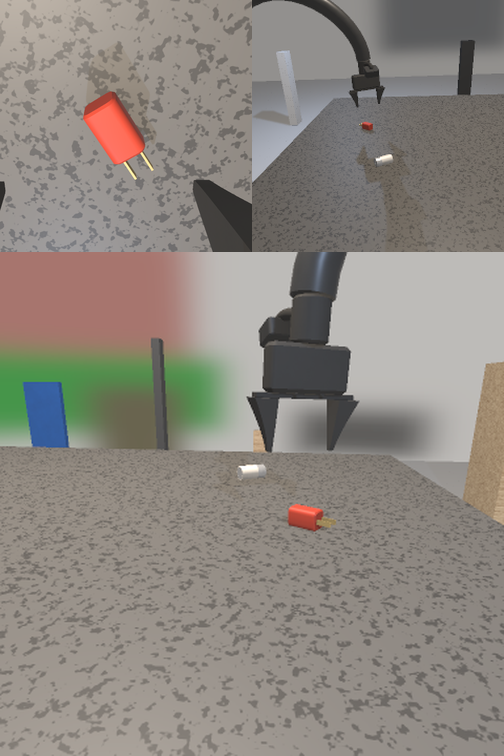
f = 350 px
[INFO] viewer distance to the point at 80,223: 26.4 cm
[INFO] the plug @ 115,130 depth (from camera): 21.1 cm
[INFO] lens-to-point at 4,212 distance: 25.8 cm
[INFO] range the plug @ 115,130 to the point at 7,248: 14.2 cm
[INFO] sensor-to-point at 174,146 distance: 24.5 cm
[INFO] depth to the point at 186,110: 23.6 cm
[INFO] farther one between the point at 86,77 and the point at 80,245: the point at 80,245
